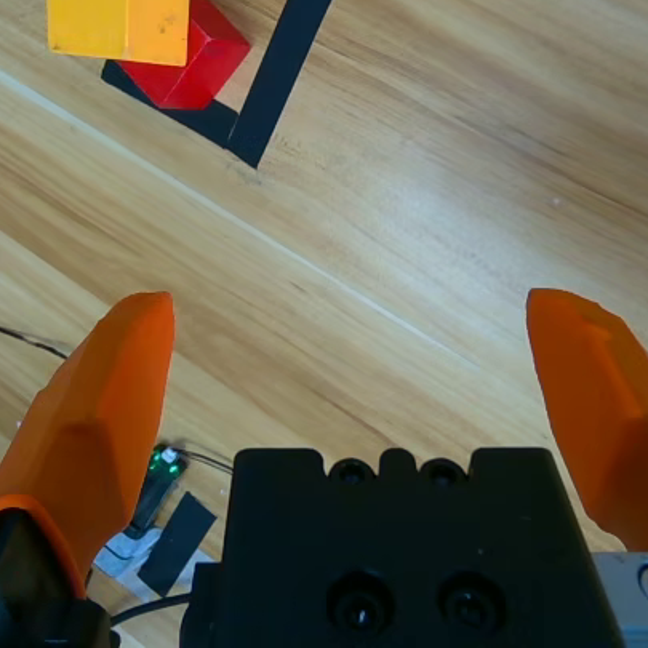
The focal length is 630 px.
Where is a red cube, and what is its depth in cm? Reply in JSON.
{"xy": [191, 60], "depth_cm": 26.7}
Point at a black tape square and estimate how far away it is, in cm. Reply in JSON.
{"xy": [287, 28], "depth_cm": 29.0}
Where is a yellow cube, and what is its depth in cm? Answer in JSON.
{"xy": [117, 0], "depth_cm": 22.8}
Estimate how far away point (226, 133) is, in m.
0.32
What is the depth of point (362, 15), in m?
0.28
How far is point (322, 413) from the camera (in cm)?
33.7
